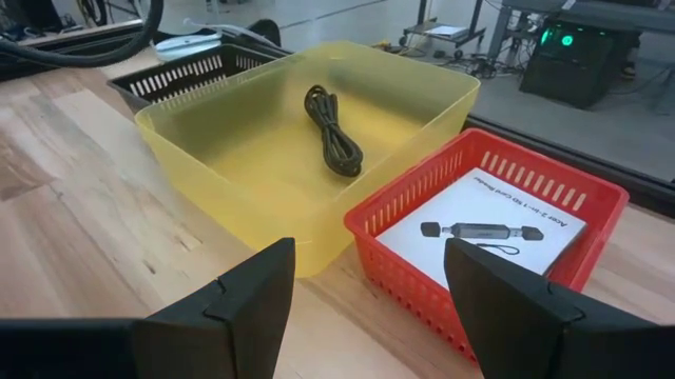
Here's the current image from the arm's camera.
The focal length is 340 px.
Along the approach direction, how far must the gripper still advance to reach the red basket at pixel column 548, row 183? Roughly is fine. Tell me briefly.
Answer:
14cm in the pointing direction.
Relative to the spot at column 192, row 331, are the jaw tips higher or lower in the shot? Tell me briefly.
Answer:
The jaw tips are higher in the shot.
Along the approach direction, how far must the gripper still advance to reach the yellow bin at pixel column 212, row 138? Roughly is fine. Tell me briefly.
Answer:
23cm in the pointing direction.
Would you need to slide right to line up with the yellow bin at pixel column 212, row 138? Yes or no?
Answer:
no
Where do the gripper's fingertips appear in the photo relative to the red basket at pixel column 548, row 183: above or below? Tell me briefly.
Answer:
In the photo, the gripper's fingertips are below the red basket at pixel column 548, row 183.
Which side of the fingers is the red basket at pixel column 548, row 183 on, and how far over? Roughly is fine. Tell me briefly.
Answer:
My estimate is 14cm to the right.
